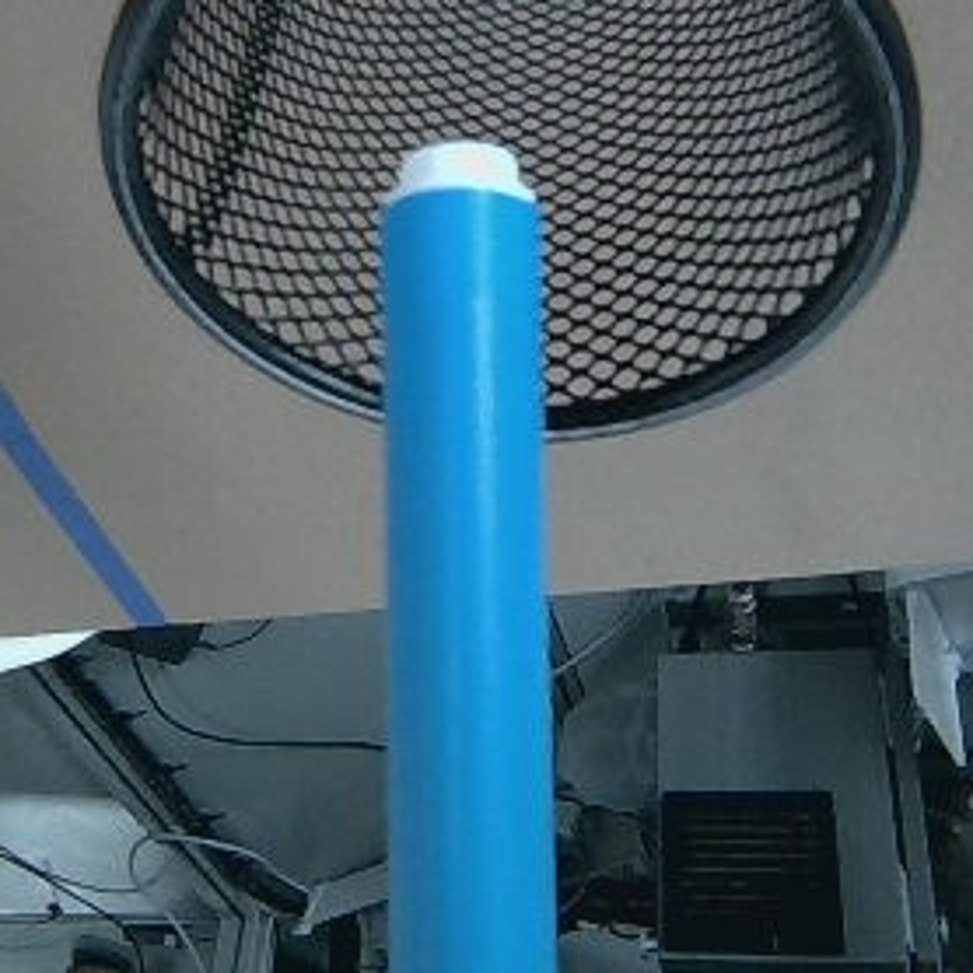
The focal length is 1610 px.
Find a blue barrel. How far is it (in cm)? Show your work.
Location: (467, 694)
Endpoints: (391, 687), (545, 685)
Size in the image = √((545 − 391)² + (687 − 685)²) = 154 px
True size ≈ 1.3 cm
Distance from the camera = focal length × true size / size in the image = 1610 × 1.3 / 154 = 13.6 cm
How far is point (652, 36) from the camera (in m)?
0.242
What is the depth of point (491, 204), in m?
0.134
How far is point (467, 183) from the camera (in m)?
0.134
